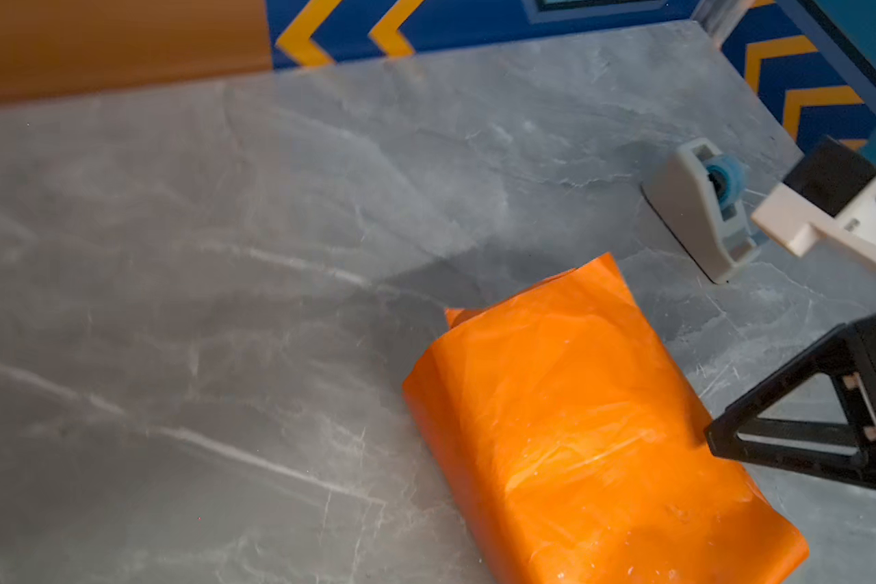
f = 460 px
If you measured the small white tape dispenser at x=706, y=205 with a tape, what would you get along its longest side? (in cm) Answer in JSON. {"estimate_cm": 11.1}
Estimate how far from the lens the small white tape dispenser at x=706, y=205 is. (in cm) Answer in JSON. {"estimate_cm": 40.2}
